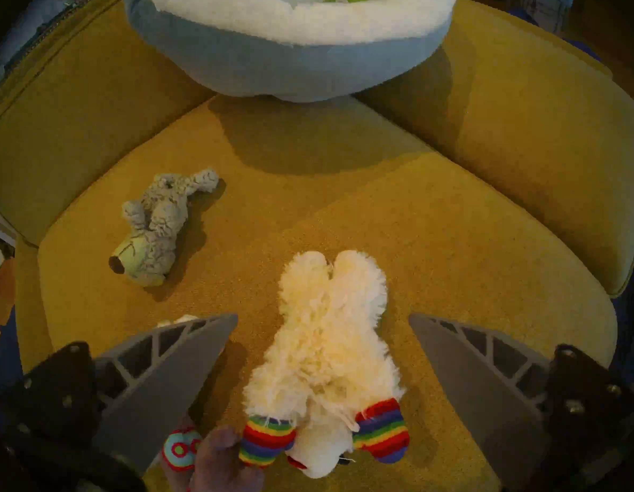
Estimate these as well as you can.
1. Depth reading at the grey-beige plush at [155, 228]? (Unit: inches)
~9.5 inches
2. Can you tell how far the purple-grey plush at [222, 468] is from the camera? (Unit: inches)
~5.0 inches
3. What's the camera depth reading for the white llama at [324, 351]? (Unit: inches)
~6.1 inches
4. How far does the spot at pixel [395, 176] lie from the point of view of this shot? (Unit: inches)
~11.4 inches
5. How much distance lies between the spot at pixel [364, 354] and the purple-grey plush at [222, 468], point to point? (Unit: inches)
~4.1 inches
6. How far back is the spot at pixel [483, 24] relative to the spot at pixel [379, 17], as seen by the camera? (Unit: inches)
~8.5 inches
